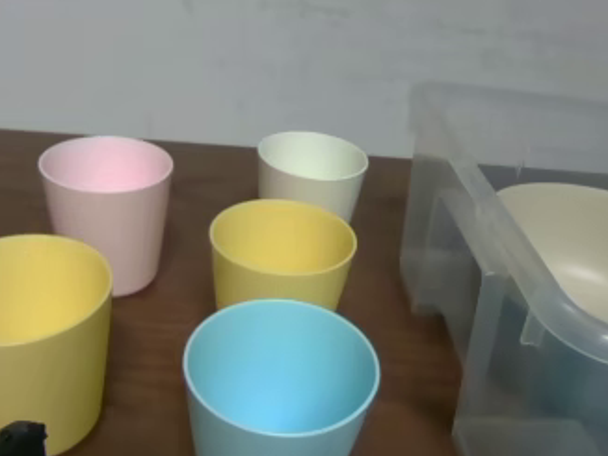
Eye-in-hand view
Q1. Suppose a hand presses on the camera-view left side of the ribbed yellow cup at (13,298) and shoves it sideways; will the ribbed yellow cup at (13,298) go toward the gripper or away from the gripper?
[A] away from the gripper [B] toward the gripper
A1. [B]

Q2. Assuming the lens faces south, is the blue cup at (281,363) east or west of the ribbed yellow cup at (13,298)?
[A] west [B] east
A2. [A]

